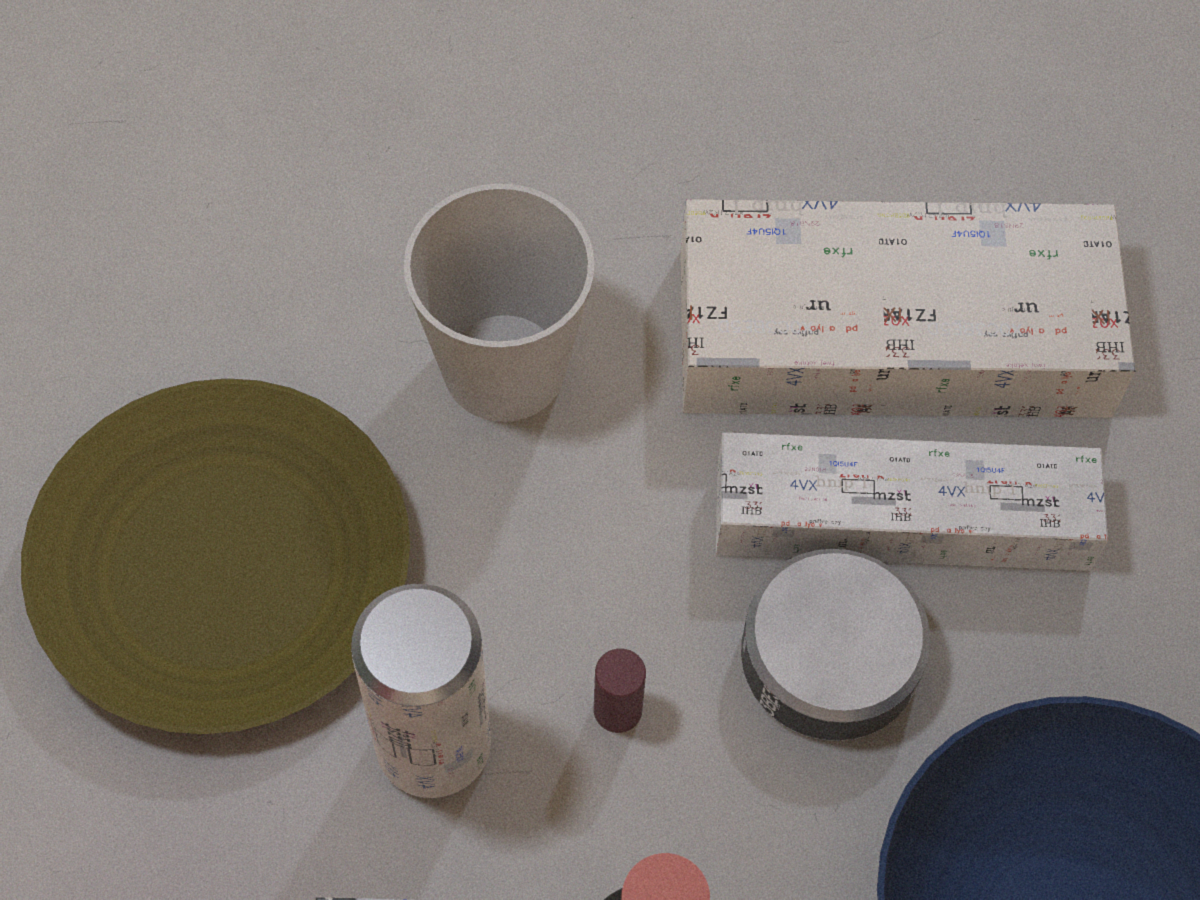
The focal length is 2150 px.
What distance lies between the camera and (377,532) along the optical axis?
102.0cm

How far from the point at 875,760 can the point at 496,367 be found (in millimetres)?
252

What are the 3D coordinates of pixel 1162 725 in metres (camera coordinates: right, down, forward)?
(0.247, 0.121, 0.944)

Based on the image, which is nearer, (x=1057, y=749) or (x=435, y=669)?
(x=435, y=669)

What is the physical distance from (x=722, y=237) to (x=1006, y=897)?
1.122 ft

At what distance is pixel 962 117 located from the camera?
1.15 meters

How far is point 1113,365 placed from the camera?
102.9cm

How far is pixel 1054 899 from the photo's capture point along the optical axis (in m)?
0.96

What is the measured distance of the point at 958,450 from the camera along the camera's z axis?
102.1cm

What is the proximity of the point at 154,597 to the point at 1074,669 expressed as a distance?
0.44m

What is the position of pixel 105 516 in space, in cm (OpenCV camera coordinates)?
(-23.7, 3.2, 103.0)

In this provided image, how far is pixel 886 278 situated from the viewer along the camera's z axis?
1.05 metres

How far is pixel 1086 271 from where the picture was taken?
1052 millimetres

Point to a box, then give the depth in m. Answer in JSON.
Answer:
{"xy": [903, 309], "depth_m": 1.040}

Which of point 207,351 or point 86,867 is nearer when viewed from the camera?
point 86,867

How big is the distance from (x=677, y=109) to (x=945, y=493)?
27.5 cm

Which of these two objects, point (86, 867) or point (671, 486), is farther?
point (671, 486)

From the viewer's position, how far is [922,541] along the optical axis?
1011 mm
